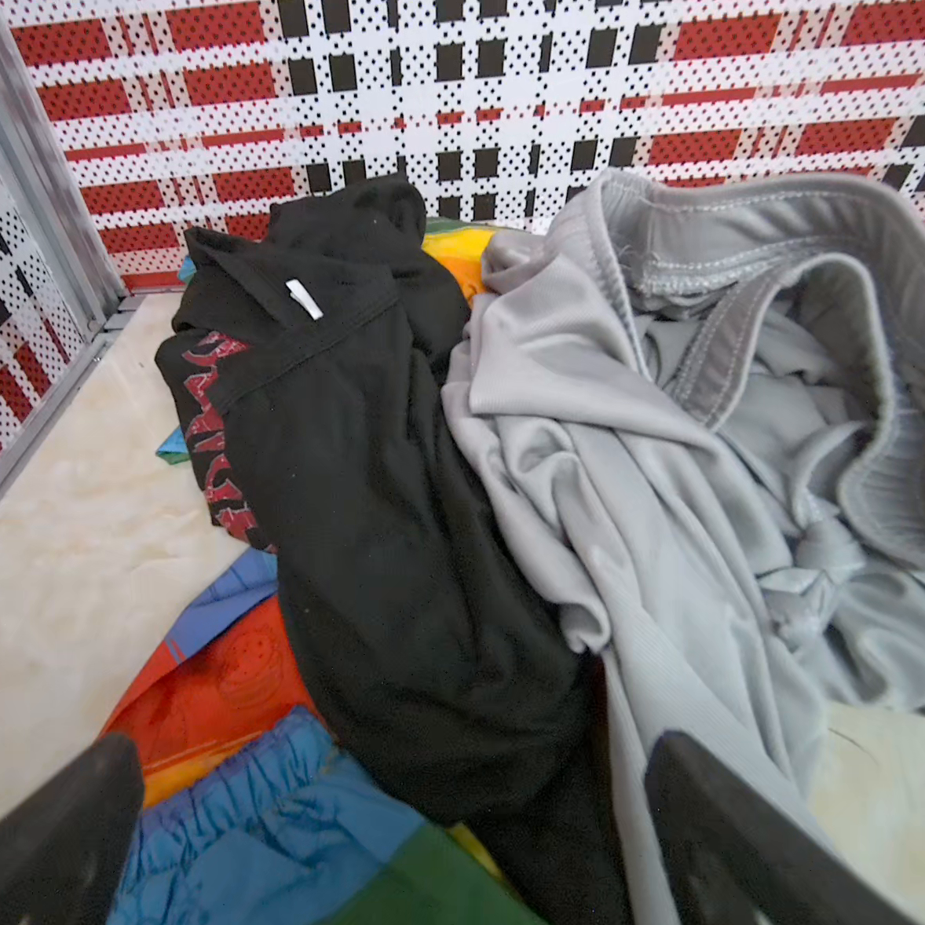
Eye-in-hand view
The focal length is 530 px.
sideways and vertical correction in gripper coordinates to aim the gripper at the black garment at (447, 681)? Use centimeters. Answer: You'd move 2.0 cm right and 5.3 cm down.
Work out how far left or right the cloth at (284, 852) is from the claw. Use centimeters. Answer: 3.1 cm left.
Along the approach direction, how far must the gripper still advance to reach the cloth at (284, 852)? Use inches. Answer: Looks like 1.3 in.
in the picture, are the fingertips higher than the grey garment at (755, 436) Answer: No.
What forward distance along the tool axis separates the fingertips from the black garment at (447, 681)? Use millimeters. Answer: The black garment at (447, 681) is 66 mm ahead.
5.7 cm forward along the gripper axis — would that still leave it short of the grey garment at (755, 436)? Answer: Yes
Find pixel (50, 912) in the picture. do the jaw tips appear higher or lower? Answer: The jaw tips are higher in the picture.
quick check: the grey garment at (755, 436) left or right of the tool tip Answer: That's right.
